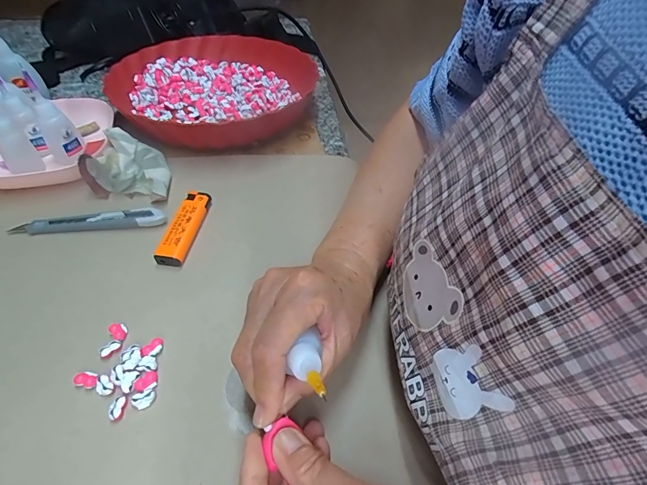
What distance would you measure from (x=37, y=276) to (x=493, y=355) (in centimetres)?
35.2

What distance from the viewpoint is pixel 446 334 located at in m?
0.182

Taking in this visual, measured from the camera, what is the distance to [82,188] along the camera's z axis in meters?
0.361

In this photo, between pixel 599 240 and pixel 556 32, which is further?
pixel 556 32

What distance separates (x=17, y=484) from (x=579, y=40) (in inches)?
14.96

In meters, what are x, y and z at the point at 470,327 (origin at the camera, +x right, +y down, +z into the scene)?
(0.067, 0.039, 0.168)

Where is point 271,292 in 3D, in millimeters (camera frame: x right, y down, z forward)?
(-31, 29, 214)

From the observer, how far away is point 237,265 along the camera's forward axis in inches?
12.54

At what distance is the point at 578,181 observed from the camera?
0.134 metres

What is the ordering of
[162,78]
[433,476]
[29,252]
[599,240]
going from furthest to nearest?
[162,78] → [29,252] → [433,476] → [599,240]

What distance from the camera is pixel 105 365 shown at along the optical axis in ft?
0.838

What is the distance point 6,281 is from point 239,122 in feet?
0.808

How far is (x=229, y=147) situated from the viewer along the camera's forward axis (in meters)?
0.403

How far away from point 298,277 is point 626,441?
15.1 centimetres

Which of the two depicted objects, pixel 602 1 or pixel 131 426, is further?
pixel 131 426

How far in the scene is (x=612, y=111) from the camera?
146mm

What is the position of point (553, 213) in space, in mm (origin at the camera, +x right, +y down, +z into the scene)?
(86, -11, 138)

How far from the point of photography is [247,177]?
39.3 cm

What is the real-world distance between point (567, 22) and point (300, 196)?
0.253 metres

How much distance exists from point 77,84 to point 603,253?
0.640 m

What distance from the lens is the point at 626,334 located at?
12.2 centimetres

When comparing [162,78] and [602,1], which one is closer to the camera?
[602,1]

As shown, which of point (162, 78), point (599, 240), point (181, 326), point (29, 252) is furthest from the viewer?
point (162, 78)
